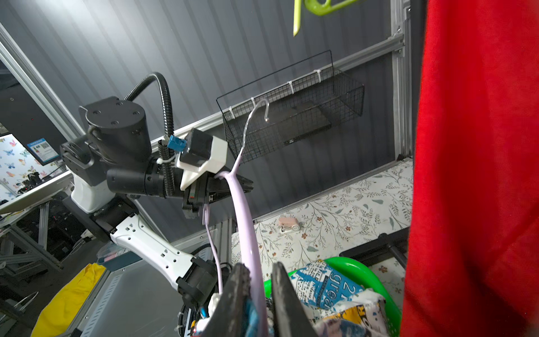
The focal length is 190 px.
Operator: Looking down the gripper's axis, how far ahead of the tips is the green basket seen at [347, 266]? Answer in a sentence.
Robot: The approach depth from the fingertips to the green basket is about 186 mm.
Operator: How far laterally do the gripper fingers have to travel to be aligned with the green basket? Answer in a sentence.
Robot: To be in line with the green basket, the fingertips should slide 165 mm to the right.
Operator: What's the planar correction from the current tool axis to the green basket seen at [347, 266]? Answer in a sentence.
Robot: Move the gripper 165 mm to the right and 240 mm down.
